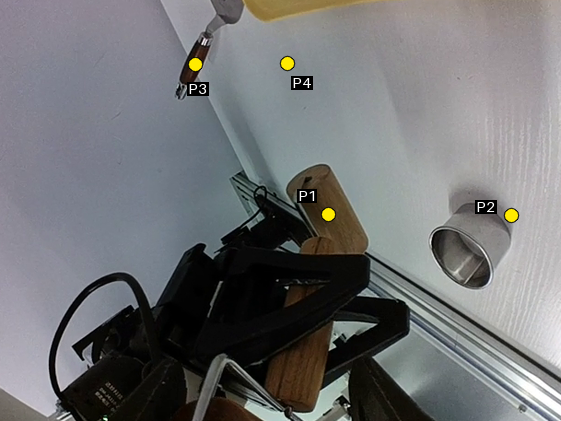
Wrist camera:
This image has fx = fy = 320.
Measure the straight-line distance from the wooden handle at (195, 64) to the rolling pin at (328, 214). 342 millimeters
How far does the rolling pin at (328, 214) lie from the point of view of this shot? 182 millimeters
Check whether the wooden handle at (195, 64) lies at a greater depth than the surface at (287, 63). yep
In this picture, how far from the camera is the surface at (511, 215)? 185 millimeters
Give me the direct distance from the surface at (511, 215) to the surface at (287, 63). 258 millimeters
